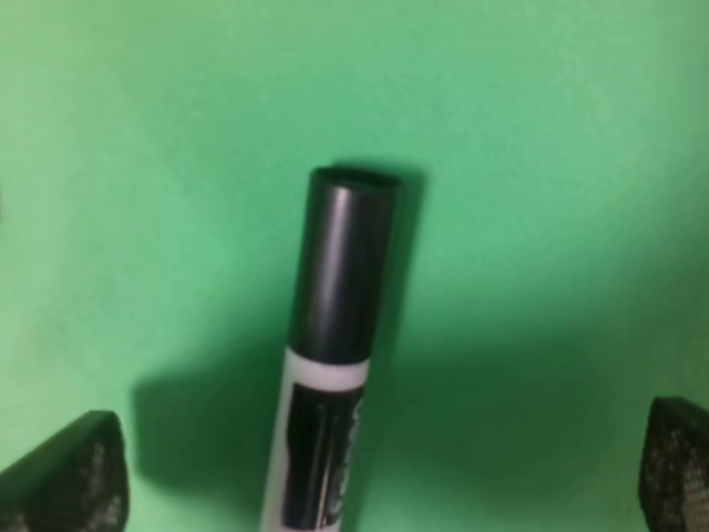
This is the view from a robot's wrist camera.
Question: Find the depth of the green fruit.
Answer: Not in the image

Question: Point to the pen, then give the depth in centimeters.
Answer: [334, 331], 11.3 centimeters

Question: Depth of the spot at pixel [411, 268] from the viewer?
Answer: 12.5 centimeters

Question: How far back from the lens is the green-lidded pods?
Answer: Not found

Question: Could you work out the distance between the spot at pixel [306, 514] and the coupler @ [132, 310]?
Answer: Not in the image

